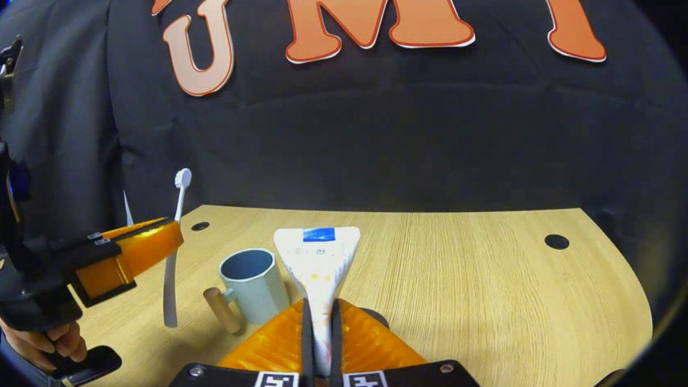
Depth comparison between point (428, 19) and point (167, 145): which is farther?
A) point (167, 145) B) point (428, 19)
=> A
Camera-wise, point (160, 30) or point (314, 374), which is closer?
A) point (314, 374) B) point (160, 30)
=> A
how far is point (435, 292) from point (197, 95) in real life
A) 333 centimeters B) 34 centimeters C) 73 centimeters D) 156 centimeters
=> C
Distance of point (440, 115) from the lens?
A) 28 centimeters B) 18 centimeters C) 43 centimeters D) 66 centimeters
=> C
